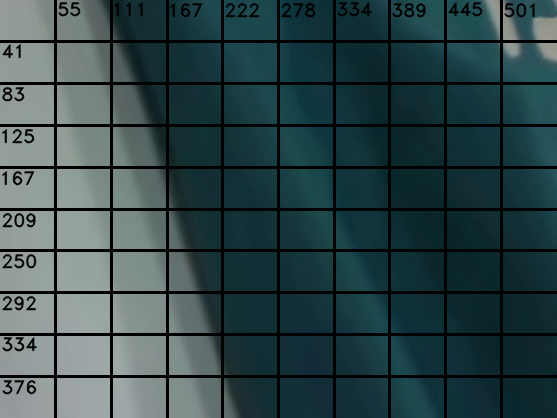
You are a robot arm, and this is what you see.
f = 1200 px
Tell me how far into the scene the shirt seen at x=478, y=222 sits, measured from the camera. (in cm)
roughly 22.7 cm

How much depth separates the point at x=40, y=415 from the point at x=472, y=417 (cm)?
roughly 5.4 cm

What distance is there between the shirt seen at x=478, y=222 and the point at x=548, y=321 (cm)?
roughly 2.2 cm

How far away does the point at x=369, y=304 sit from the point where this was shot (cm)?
roughly 20.6 cm

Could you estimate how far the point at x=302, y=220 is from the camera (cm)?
roughly 20.3 cm

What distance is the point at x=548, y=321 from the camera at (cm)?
roughly 22.3 cm

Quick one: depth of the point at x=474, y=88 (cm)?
roughly 23.2 cm

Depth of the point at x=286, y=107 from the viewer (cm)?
roughly 22.2 cm

